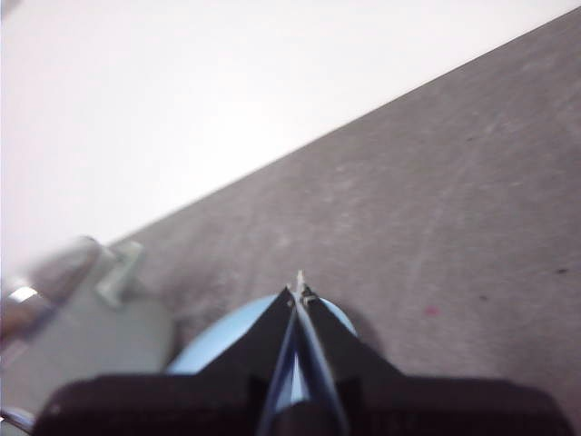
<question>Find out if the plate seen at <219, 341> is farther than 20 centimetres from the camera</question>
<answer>Yes.</answer>
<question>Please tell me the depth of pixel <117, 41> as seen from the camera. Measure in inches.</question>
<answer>28.7 inches.</answer>
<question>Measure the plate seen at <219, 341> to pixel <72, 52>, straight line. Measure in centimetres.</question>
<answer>64.5 centimetres.</answer>
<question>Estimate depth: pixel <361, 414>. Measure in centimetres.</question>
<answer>5.7 centimetres.</answer>
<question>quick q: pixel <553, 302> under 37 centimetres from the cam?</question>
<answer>Yes.</answer>
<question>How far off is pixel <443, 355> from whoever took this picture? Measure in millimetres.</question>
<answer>268 millimetres.</answer>
